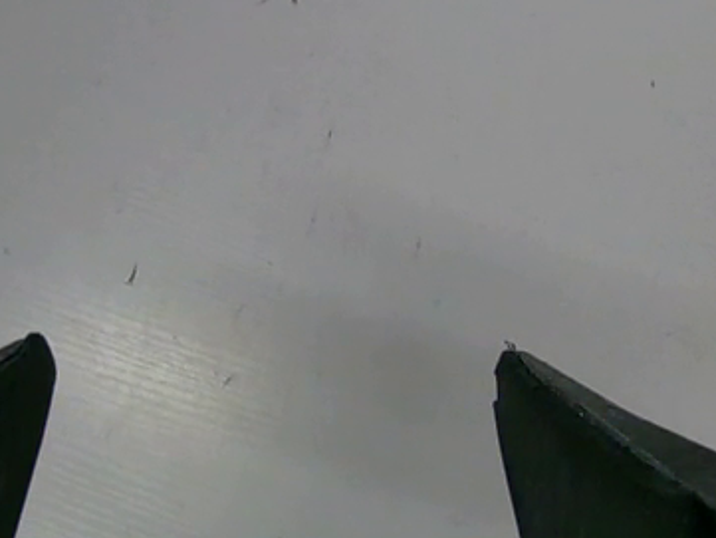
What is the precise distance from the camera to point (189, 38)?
473 millimetres

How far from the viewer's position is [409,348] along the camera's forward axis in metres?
0.447

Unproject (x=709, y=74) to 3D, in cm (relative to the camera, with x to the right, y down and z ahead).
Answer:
(23.8, -13.2, 54.3)

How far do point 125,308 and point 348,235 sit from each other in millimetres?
134

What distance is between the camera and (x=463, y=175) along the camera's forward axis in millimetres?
484

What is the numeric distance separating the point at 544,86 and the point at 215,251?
0.792 feet

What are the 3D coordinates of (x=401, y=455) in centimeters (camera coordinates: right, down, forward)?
(2.3, 10.2, 42.9)

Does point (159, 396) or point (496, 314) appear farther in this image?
point (496, 314)

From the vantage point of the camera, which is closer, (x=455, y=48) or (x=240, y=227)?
(x=240, y=227)

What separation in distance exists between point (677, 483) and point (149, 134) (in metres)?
0.410

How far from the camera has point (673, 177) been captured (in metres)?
0.514

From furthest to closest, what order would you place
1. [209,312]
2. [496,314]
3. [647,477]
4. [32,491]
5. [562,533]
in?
[496,314]
[209,312]
[32,491]
[562,533]
[647,477]

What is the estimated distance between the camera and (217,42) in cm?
47.6

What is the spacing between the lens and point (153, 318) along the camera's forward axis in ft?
1.384

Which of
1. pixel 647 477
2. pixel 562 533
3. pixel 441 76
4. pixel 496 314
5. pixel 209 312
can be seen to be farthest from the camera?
pixel 441 76

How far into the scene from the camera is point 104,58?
45.8 centimetres

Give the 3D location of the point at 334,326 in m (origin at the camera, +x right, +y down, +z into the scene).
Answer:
(-0.014, 0.033, 0.442)

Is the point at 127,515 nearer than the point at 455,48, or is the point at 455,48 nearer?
the point at 127,515

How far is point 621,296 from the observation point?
483mm

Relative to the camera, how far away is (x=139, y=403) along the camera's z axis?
1.339 feet

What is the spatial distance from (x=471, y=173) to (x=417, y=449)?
0.171 meters

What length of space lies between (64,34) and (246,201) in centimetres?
15.2

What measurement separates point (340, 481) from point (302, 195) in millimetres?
164
